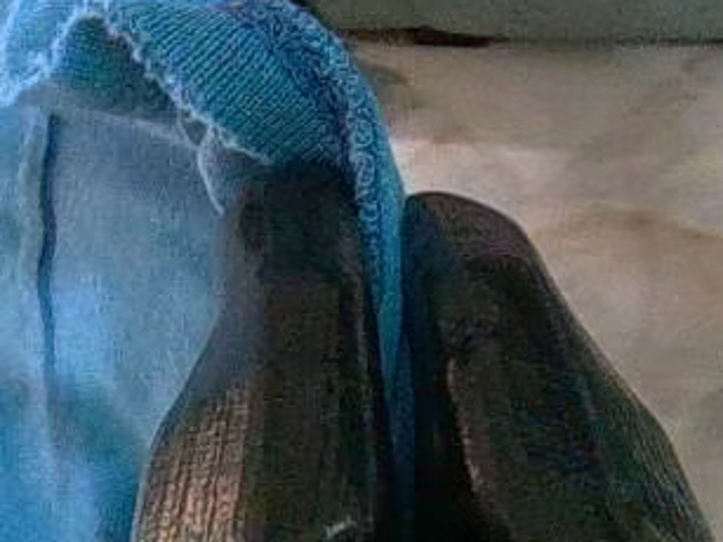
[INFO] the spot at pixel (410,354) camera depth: 7.5 cm.
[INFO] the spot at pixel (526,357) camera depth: 6.7 cm.
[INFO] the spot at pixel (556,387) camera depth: 6.6 cm.
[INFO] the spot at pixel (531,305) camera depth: 7.1 cm.
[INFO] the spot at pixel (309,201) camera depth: 8.3 cm.
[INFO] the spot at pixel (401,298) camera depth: 8.0 cm.
